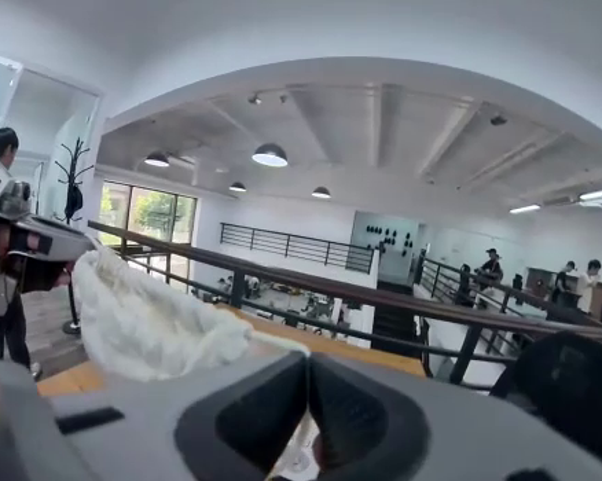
estimated 3D distance, the point at [422, 154] to the point at [292, 254]:
16.1 feet
more distant of the point at [422, 154] / the point at [292, 254]:
the point at [292, 254]
measured distance the point at [411, 188] to the point at [264, 129]:
14.2 feet
the point at [377, 121] depth (from camera):
12.0 feet
lens-to-point at [403, 191] distance:
18.4 feet
